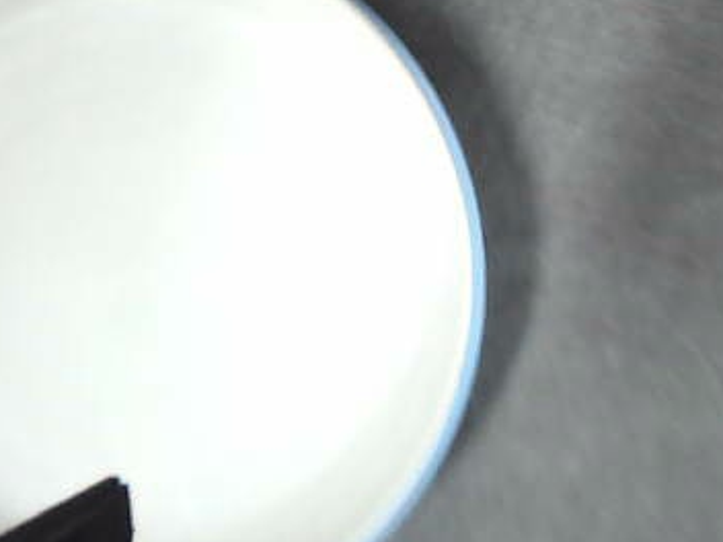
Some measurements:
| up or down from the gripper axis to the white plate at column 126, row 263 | Down |
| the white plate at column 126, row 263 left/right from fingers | Left: 101 mm |
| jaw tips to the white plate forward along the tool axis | 150 mm |
